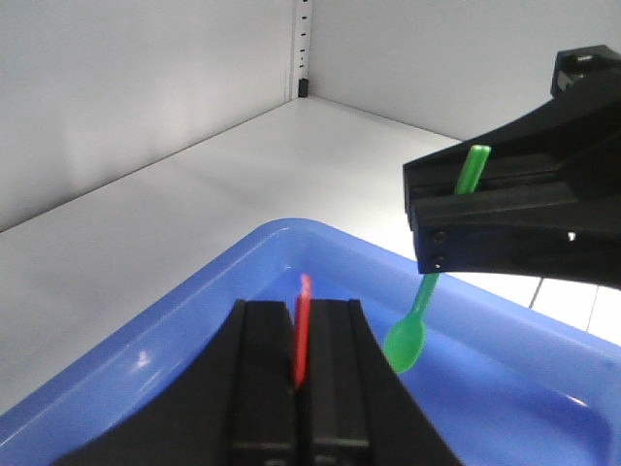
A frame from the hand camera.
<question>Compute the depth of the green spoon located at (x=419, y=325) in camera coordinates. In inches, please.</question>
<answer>~7.6 inches</answer>
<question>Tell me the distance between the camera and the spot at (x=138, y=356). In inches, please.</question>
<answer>~10.4 inches</answer>
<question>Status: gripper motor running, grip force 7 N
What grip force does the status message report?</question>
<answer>The reported grip force is 7 N.</answer>
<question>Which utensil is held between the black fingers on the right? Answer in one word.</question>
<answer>Spoon</answer>
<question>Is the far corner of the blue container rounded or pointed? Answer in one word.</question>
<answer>Rounded</answer>
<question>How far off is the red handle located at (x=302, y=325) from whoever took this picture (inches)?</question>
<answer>~3.8 inches</answer>
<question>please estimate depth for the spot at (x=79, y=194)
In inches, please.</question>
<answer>~17.3 inches</answer>
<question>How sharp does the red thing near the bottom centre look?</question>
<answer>Slightly blurry</answer>
